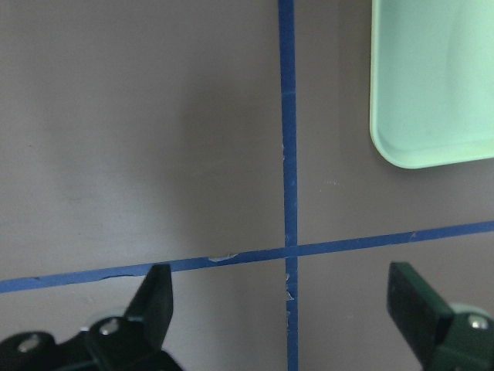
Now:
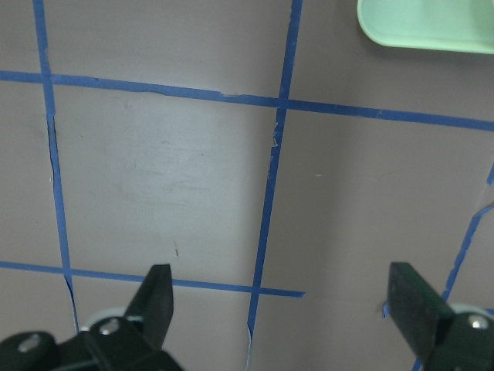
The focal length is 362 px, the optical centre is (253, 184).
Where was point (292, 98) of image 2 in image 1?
[303, 243]
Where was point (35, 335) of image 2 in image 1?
on the gripper
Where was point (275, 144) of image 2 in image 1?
[291, 298]
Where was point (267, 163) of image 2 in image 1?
[284, 320]
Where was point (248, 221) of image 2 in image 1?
out of view
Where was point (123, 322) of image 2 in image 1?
on the gripper
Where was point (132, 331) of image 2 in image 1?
on the gripper
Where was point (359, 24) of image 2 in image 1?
[373, 144]
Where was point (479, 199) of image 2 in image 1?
out of view
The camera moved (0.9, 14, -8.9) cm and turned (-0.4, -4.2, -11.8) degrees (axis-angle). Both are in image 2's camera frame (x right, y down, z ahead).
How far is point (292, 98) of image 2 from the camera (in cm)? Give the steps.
Match in image 1: (303, 243)
Lens distortion: small
Corrected for the turn = (303, 243) rotated by (0.4, 4.2, 11.8) degrees = (317, 253)
Disparity in y = 253 - 98 = 155 px
Pixels from centre = 253 - 184 = 69 px
Depth = (focal length · move down - pixels from centre · move ahead) / disparity = (362 · 14 - 69 · (-8.9)) / 155 = (5068 - (-614.1)) / 155 = 5682.1 / 155 = 36.7 cm
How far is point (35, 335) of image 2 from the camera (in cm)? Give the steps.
Match in image 1: it moves with the camera, so can't triangulate
Depth by eye ≈ 9.6 cm
